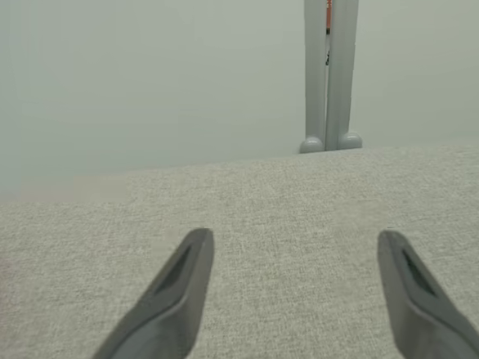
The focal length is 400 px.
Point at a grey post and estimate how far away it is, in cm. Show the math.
Location: (338, 47)
Edges: (305, 47), (355, 47)
Size in the image = 355 - 305 = 50 px
Actual size ≈ 7.4 cm
Depth = focal length × actual size / size in the image = 400 × 7.4 / 50 = 59.2 cm
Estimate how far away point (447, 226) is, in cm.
22.7
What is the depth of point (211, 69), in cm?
56.3
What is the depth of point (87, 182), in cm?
30.1
